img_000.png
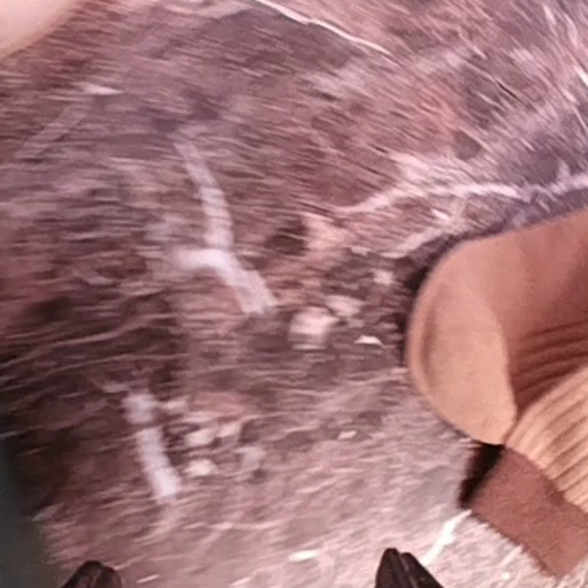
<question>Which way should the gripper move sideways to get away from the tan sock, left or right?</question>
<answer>left</answer>
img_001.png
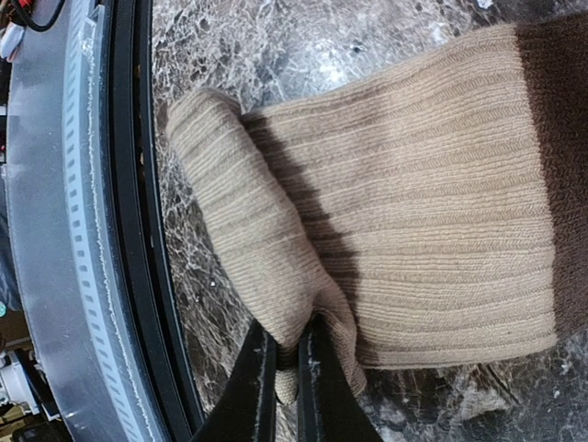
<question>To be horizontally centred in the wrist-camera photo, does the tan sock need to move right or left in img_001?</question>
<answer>left</answer>
